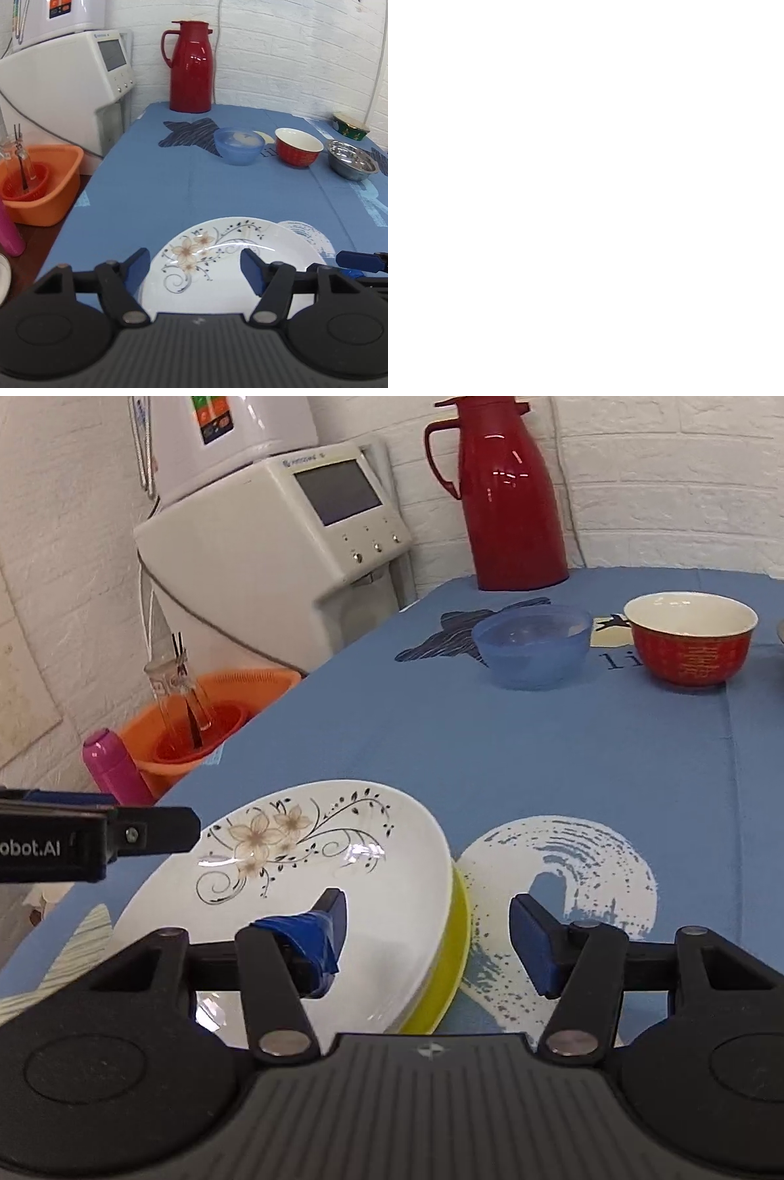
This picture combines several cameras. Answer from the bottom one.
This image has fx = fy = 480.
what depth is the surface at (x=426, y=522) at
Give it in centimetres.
Depth: 73.0 centimetres.

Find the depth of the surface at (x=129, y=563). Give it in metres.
It's 0.822 metres away.

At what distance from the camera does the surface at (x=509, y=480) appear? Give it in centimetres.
It's about 53.6 centimetres away.

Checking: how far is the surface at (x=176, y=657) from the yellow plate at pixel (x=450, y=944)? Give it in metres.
I'd say 0.690 metres.

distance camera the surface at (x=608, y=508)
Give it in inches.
Approximately 22.6 inches.

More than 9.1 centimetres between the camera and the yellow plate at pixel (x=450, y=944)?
Yes.

